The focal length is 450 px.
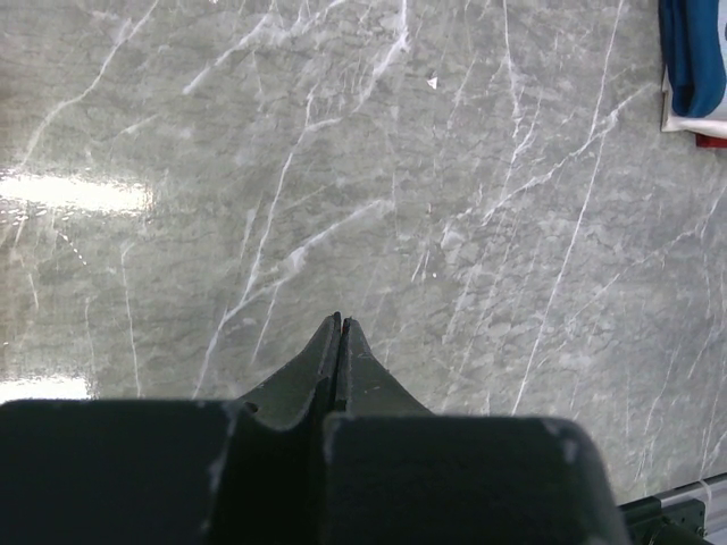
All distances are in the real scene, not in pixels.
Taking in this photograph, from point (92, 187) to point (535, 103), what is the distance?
377 millimetres

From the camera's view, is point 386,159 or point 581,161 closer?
point 386,159

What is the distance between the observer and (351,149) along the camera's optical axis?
0.34 m

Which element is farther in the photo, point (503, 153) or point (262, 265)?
point (503, 153)

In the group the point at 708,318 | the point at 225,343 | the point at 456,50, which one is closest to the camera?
the point at 225,343

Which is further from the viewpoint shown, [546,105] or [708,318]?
[708,318]

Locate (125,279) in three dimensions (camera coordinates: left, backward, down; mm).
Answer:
(146, -273, 3)

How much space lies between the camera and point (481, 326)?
400mm

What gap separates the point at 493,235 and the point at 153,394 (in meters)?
0.30

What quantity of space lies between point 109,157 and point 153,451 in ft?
0.94

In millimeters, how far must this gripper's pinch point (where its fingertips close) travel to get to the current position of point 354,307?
195

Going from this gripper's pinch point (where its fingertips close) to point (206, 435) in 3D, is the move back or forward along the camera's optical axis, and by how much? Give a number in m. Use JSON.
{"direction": "back", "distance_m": 0.117}

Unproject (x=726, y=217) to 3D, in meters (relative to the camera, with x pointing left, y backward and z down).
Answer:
(-0.480, -0.579, -0.076)

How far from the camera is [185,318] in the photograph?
29.0cm

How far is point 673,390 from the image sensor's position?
0.54 meters

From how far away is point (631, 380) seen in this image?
0.50m

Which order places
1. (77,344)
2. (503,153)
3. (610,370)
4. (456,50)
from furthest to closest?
(610,370), (503,153), (456,50), (77,344)

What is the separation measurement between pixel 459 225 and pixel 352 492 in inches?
14.57

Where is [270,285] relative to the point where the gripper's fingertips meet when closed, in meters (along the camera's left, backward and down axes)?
(0.058, -0.165, -0.011)

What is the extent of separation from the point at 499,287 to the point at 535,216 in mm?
81

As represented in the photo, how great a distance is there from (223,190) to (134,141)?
2.34 inches

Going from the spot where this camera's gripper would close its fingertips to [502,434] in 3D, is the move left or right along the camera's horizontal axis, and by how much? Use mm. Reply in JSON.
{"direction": "right", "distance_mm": 16}

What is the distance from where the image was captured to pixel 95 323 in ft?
0.88

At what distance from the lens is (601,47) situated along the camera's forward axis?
17.99 inches

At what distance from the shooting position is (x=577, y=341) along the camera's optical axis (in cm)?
45.9

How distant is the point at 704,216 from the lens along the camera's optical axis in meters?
0.56

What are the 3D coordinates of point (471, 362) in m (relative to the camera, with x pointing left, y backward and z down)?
(-0.099, -0.398, 0.078)
